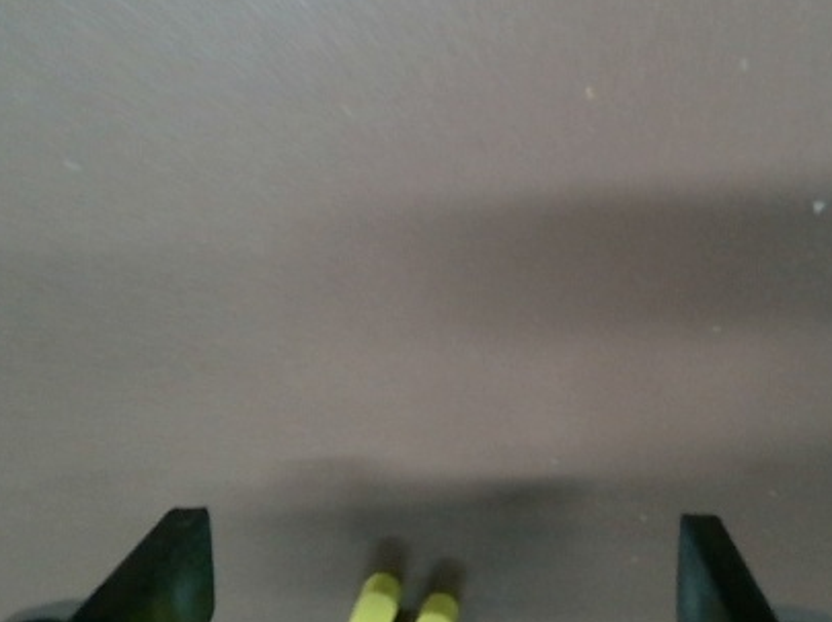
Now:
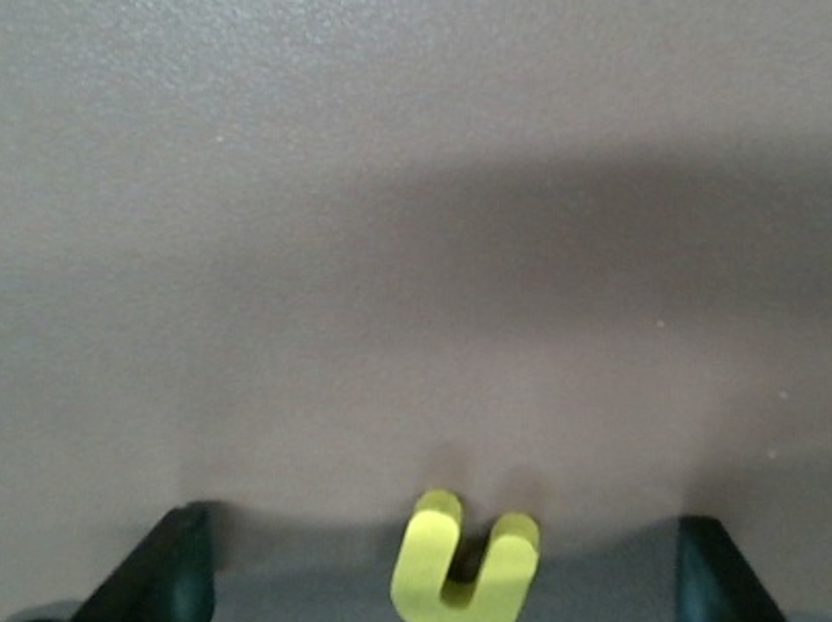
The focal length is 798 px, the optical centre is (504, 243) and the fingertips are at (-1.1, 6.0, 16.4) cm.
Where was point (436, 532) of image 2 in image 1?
[378, 607]
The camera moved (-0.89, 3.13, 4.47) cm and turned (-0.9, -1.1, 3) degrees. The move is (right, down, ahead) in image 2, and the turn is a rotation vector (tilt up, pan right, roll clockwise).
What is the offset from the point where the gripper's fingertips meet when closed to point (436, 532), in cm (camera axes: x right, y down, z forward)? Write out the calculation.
In image 1: (378, 607)
Lens distortion: small
Without the rotation = (378, 607) rotated by (0.9, 1.1, -3) degrees = (413, 597)
Disparity in y = 597 - 532 = 65 px
Pixels from centre = 597 - 243 = 354 px
Depth = (focal length * move down - pixels from centre * move ahead) / disparity = (798 * 3.13 - 354 * 4.47) / 65 = (2497.74 - 1582.38) / 65 = 915.36 / 65 = 14.1 cm
Right of the camera = (x - centre x) * depth / focal length = (436 - 504) * 14.1 / 798 = -1.2 cm
Down from the camera = (y - centre y) * depth / focal length = (532 - 243) * 14.1 / 798 = 5.1 cm
Offset = (right, down, depth) - fingertips = (-1.2, 5.1, 14.1) - (-1.1, 6.0, 16.4) = (-0.1, -0.9, -2.3) cm
Would the fingertips close on that exact spot? maybe
